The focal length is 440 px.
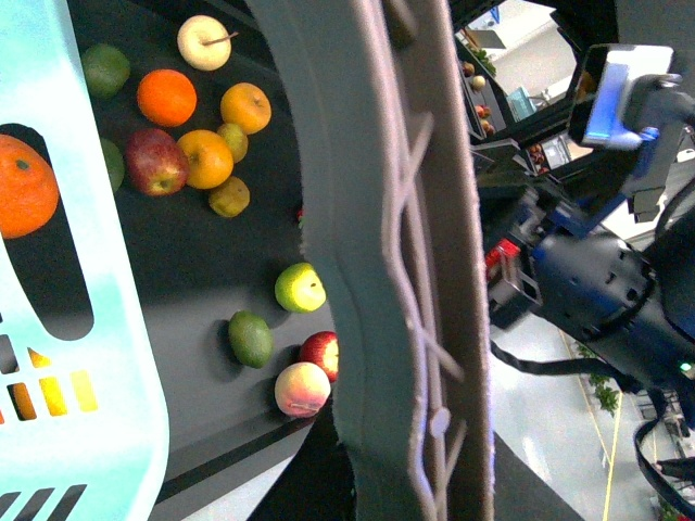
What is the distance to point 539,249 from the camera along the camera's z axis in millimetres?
201

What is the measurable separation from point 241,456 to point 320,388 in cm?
13.6

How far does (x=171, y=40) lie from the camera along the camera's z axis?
0.689 meters

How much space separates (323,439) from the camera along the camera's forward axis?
0.228 feet

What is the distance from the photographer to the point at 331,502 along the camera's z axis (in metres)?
0.058

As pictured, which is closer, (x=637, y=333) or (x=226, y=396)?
(x=637, y=333)

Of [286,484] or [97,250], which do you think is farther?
[97,250]

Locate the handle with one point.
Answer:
[391, 272]

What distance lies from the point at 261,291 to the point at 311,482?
1.999ft

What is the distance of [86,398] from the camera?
21.7cm

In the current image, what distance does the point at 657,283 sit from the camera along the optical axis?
8.09 inches

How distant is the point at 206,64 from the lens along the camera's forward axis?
2.300 feet

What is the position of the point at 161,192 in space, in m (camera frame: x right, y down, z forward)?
(-0.236, -0.091, 0.548)

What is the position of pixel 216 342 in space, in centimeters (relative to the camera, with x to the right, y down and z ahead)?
(-17.1, 10.3, 56.9)

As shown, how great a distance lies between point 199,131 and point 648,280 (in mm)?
560

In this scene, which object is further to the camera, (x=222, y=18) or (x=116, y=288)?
(x=222, y=18)

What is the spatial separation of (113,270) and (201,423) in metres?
0.376

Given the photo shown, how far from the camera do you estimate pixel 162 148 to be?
0.529 m
